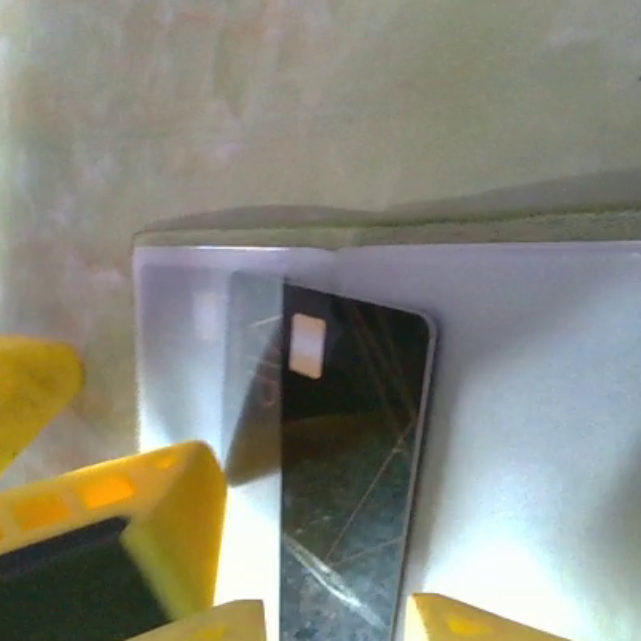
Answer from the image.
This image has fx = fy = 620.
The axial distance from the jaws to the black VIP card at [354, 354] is 4.6 centimeters.
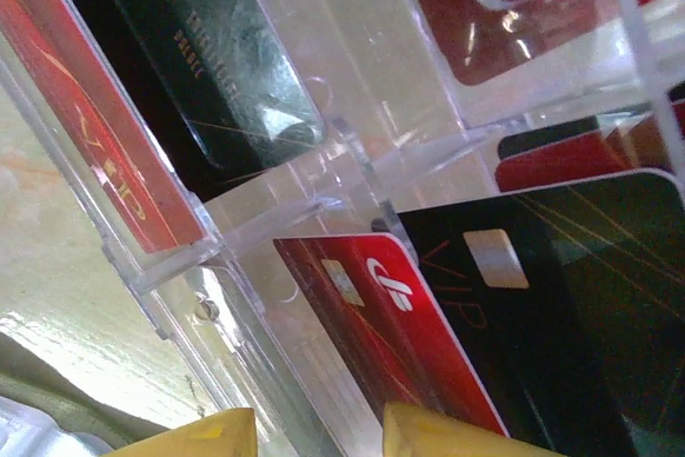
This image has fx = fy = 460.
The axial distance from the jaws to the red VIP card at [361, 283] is 0.5 centimeters.
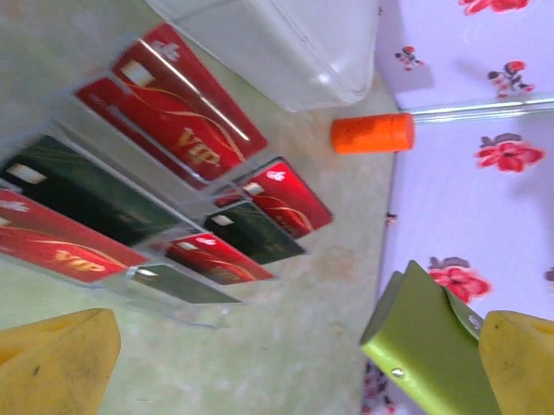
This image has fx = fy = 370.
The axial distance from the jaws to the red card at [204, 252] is 13.0 centimeters.
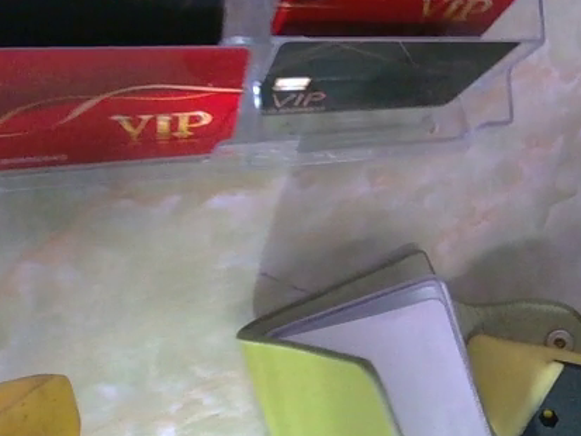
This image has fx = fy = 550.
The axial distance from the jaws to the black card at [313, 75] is 10.6 centimeters.
